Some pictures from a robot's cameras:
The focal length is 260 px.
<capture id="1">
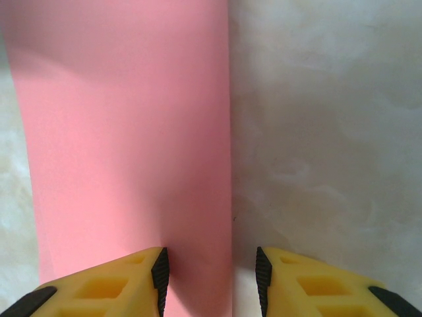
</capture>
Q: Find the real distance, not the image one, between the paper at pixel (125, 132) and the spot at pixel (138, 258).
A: 45 millimeters.
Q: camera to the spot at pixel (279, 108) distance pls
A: 82 millimeters.
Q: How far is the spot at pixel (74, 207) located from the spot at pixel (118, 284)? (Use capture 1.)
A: 54 millimeters.
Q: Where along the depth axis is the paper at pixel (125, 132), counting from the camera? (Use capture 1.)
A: 96 millimeters.
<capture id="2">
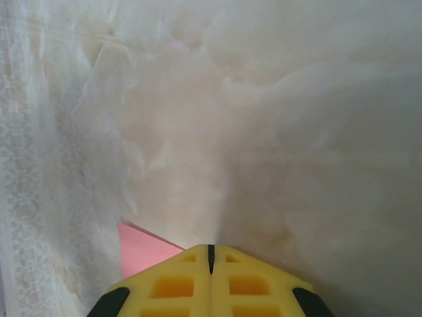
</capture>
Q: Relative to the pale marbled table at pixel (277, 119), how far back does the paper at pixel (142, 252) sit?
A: 61 millimeters.
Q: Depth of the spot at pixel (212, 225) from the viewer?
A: 97 millimeters.
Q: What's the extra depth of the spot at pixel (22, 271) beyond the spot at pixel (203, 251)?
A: 321 millimeters.
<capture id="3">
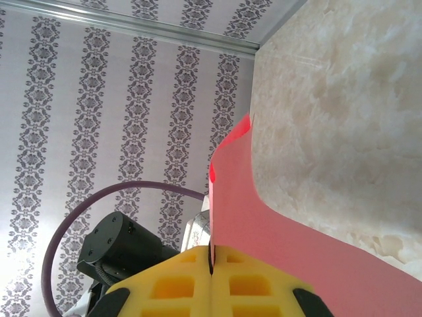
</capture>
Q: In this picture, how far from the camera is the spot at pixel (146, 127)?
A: 790 millimeters.
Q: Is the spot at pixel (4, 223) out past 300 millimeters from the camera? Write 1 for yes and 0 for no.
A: 1
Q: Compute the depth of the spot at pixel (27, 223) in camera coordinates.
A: 724 millimeters.
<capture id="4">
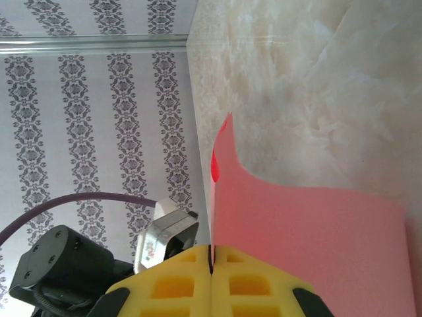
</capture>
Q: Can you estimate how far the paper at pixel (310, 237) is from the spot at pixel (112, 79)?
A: 775 millimeters.
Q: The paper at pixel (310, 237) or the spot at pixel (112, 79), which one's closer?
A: The paper at pixel (310, 237).
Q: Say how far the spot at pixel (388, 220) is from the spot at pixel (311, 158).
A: 91 millimeters.
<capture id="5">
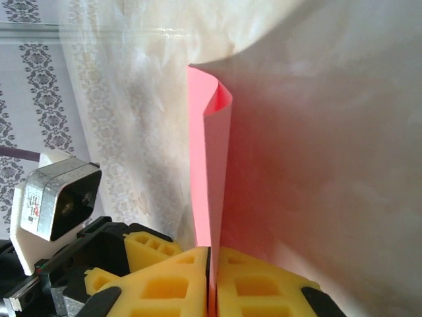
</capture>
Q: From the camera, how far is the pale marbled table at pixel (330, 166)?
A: 75 millimeters.
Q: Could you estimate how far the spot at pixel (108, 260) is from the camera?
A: 208 millimeters.
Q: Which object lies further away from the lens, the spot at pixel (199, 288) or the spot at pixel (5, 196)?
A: The spot at pixel (5, 196).
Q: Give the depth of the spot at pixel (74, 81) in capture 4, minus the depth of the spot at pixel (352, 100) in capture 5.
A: 690 millimeters.
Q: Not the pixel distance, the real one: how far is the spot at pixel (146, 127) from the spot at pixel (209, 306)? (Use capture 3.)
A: 768 millimeters.
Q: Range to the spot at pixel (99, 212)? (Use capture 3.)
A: 763 millimeters.
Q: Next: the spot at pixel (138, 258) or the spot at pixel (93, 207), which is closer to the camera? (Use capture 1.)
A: The spot at pixel (138, 258).
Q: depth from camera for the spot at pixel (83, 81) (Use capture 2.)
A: 166 millimeters.
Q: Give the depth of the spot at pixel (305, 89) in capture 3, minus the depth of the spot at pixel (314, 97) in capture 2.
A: 437 millimeters.
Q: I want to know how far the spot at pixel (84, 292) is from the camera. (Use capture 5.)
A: 148 millimeters.
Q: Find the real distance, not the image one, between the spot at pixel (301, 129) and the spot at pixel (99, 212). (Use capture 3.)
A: 606 millimeters.
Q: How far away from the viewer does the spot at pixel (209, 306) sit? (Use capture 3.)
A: 59 millimeters.
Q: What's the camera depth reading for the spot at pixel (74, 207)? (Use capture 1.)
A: 112 millimeters.
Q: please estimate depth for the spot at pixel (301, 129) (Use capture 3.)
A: 502 millimeters.
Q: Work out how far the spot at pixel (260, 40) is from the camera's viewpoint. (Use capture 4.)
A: 308 millimeters.
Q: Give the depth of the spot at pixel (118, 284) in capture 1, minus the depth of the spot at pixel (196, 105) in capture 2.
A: -25 millimeters.
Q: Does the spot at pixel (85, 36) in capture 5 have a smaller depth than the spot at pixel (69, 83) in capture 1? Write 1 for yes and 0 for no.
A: 0
